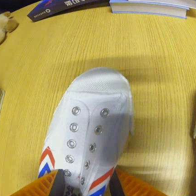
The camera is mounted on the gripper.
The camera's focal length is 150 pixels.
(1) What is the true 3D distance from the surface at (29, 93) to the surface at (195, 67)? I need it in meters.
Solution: Roughly 0.273 m.
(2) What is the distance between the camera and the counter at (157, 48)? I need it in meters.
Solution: Roughly 0.213 m.
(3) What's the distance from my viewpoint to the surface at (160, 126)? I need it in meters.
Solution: Roughly 0.160 m.
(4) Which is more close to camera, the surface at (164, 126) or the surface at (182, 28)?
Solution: The surface at (164, 126).
